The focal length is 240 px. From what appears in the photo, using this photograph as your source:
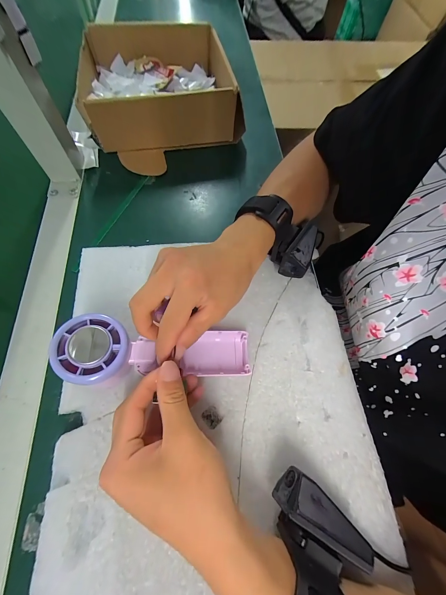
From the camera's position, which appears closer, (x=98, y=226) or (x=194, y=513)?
(x=194, y=513)

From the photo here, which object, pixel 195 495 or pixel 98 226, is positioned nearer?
pixel 195 495

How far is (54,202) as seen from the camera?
1.049 ft

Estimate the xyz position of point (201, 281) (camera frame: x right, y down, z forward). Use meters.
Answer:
(-0.016, -0.013, 0.183)

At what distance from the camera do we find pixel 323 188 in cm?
28.3

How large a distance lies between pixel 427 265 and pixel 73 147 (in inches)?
17.19

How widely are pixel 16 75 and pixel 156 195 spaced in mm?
165

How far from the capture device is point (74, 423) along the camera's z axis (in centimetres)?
22.3

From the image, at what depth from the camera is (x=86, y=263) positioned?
276mm

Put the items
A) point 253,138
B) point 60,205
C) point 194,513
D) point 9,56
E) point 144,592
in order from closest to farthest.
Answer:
point 194,513 → point 144,592 → point 9,56 → point 60,205 → point 253,138

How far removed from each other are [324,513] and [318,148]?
1.190 ft

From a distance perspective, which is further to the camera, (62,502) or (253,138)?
(253,138)

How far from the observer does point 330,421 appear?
22.5 centimetres

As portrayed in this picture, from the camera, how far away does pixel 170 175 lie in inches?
14.33

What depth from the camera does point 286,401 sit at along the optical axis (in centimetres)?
23.0

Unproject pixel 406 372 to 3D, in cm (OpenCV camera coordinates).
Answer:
(15.9, 6.5, 20.9)

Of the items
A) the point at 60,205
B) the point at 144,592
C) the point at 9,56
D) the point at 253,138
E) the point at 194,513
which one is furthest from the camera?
the point at 253,138

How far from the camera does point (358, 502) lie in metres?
0.202

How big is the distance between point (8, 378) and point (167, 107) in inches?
14.26

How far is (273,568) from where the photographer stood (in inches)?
5.54

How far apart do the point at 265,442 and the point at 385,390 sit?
128 mm

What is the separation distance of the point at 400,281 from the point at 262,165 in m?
0.267

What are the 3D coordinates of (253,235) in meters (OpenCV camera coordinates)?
(0.031, -0.061, 0.240)
